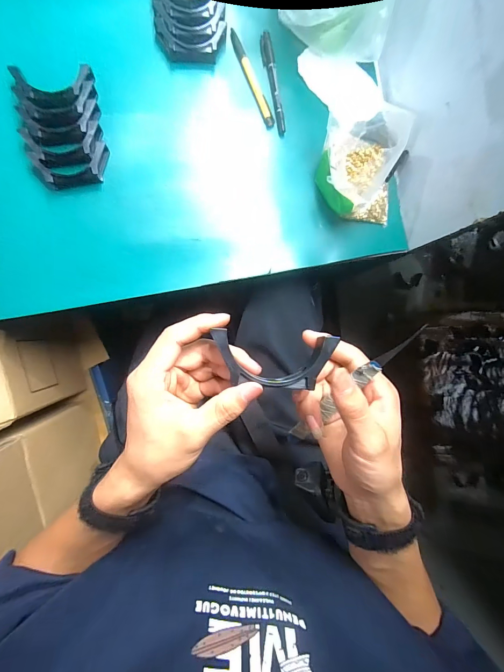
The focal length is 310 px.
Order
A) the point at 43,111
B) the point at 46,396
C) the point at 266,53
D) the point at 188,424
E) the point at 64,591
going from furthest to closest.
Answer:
the point at 46,396
the point at 266,53
the point at 43,111
the point at 64,591
the point at 188,424

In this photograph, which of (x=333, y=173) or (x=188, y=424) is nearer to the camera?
(x=188, y=424)

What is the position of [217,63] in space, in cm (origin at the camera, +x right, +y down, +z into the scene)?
(-4.7, -37.1, 42.3)

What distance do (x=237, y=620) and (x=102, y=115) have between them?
55.5 centimetres

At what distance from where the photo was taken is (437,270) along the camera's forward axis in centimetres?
101.9

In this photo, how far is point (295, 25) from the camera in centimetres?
41.4

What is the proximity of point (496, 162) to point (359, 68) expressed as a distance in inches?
10.53

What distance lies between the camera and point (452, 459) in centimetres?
105.6

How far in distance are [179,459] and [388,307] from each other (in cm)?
96.9

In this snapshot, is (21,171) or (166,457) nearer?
(166,457)

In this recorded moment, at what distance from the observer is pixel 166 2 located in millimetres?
397

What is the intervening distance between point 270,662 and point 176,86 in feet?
2.00

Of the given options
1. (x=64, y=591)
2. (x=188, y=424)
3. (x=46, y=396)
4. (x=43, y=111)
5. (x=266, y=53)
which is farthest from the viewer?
(x=46, y=396)

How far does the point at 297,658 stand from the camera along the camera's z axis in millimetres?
219

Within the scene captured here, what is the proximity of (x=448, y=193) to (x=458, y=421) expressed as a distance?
934 mm

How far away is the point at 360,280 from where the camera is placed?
3.159 feet

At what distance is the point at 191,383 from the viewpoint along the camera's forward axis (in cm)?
25.8

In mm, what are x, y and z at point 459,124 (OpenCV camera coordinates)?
(232, -237, 347)

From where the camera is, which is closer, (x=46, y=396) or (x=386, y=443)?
(x=386, y=443)

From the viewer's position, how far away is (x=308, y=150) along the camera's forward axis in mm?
436

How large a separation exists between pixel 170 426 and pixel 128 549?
18.0cm

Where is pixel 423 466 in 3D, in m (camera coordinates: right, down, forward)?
(0.581, 0.443, 1.053)

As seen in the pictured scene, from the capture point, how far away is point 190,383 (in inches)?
10.14
